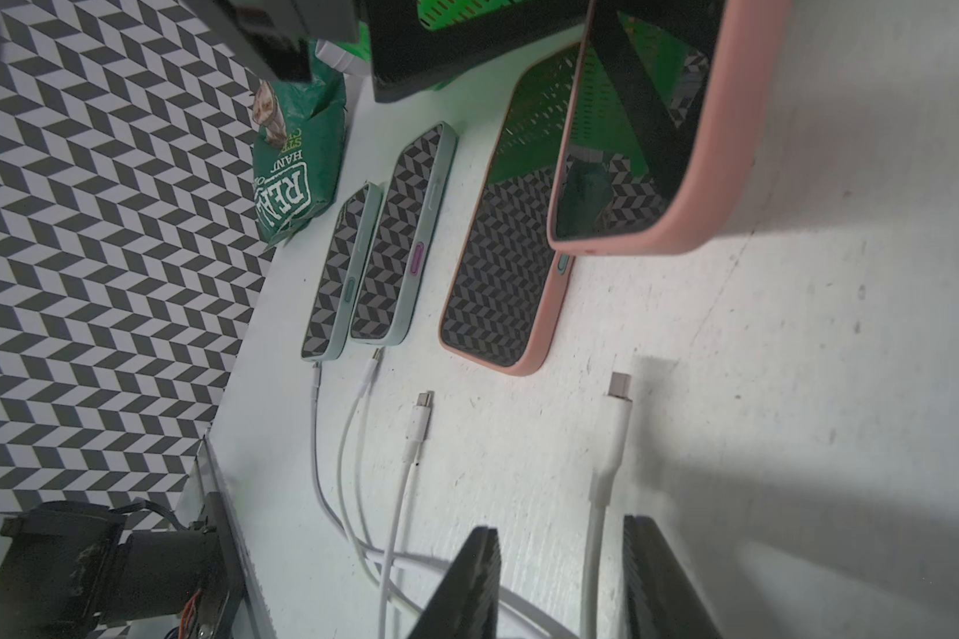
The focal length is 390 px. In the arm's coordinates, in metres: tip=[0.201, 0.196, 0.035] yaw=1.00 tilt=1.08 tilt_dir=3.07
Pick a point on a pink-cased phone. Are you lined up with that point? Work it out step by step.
Pink-cased phone: pixel (764, 20)
Going straight down, the gripper lands at: (597, 528)
Gap right in the image ≈ 0.071 m
Gap up in the image ≈ 0.066 m
Image right, in the arm's axes = (cos(yaw), sin(yaw)) = (cos(1.00), sin(1.00)) = (0.540, 0.841)
Image up, in the arm's axes = (-sin(yaw), cos(yaw)) = (-0.841, 0.540)
Move = gap right × image right + gap up × image up = 0.071 × (0.540, 0.841) + 0.066 × (-0.841, 0.540) = (-0.017, 0.095) m
New position = tip + move = (0.201, 0.196) + (-0.017, 0.095) = (0.184, 0.291) m
Distance to move = √((-0.017)² + 0.095²) = 0.097 m
Lined up (within 0.02 m)? 0.097 ≥ 0.02, so no
